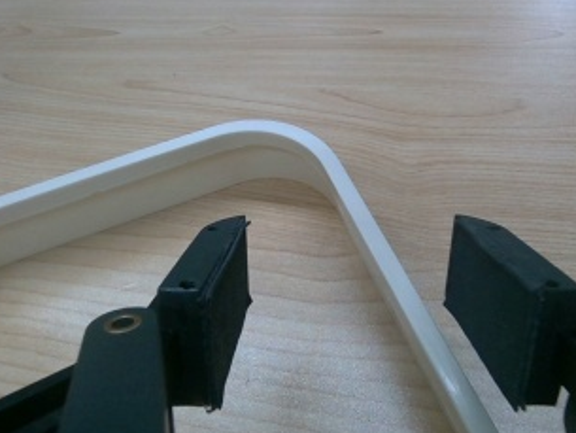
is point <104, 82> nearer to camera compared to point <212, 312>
Nope
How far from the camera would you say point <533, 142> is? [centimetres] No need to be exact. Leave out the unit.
17
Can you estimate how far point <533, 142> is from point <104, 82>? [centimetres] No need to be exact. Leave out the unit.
23
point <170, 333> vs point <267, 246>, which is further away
point <267, 246>
